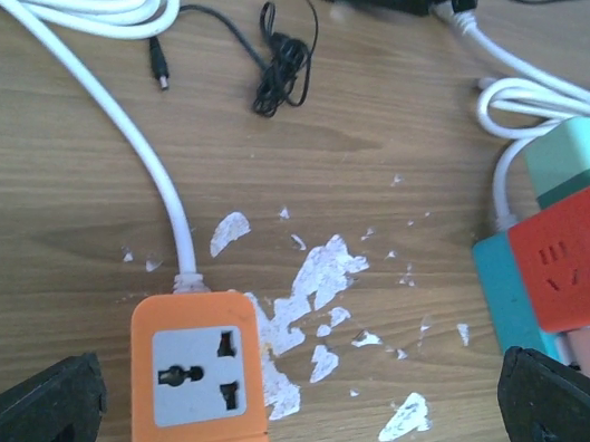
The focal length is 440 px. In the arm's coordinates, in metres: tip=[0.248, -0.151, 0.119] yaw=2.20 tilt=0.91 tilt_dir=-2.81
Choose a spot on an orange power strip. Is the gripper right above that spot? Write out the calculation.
Orange power strip: at (200, 422)
Spot straight below the gripper: (226, 395)
Gap right in the image ≈ -0.009 m
Gap up in the image ≈ -0.009 m
Image right, in the arm's axes = (cos(yaw), sin(yaw)) = (cos(2.20), sin(2.20)) = (-0.589, 0.808)
Image up, in the arm's axes = (-sin(yaw), cos(yaw)) = (-0.808, -0.589)
Move = gap right × image right + gap up × image up = -0.009 × (-0.589, 0.808) + (-0.009) × (-0.808, -0.589) = (0.013, -0.002) m
Goal = tip + move = (0.248, -0.151) + (0.013, -0.002) = (0.261, -0.153) m
Length of the move = √(0.013² + (-0.002)²) = 0.013 m
Lined up (within 0.02 m)? 0.013 < 0.02, so yes
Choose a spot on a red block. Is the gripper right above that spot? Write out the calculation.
Red block: at (586, 252)
Spot straight below the gripper: (226, 395)
Gap right in the image ≈ 0.153 m
Gap up in the image ≈ 0.059 m
Image right, in the arm's axes = (cos(yaw), sin(yaw)) = (cos(2.20), sin(2.20)) = (-0.589, 0.808)
Image up, in the arm's axes = (-sin(yaw), cos(yaw)) = (-0.808, -0.589)
Move = gap right × image right + gap up × image up = 0.153 × (-0.589, 0.808) + 0.059 × (-0.808, -0.589) = (-0.138, 0.089) m
Goal = tip + move = (0.248, -0.151) + (-0.138, 0.089) = (0.110, -0.062) m
Length of the move = √((-0.138)² + 0.089²) = 0.164 m
Lined up (within 0.02 m)? 0.164 ≥ 0.02, so no
